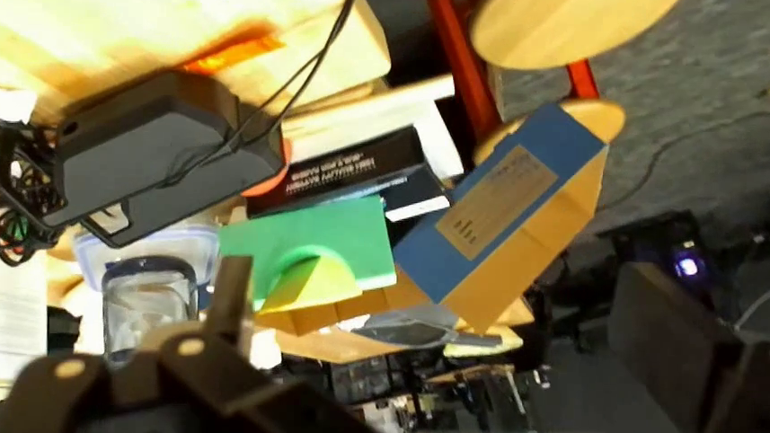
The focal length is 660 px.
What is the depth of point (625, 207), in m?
4.069
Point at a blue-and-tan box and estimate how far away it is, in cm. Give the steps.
Location: (477, 250)
Edge pixels: (431, 299), (591, 133)
Size in the image = sqrt((591 - 431)**2 + (299 - 133)**2) = 231 px
Actual size ~ 23.4 cm
Depth = focal length * actual size / size in the image = 660 * 23.4 / 231 = 66.9 cm
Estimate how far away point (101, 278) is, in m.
0.654
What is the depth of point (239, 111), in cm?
49.1
